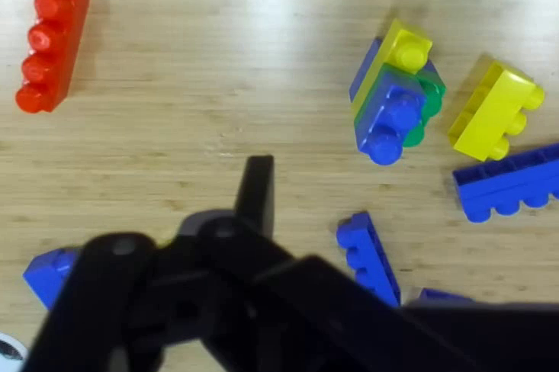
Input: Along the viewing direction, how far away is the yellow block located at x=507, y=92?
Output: roughly 54.0 centimetres
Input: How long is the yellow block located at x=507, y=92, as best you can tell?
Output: roughly 9.6 centimetres
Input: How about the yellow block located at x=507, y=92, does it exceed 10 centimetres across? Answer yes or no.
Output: no
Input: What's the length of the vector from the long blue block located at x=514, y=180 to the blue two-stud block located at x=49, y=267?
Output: roughly 51.7 centimetres
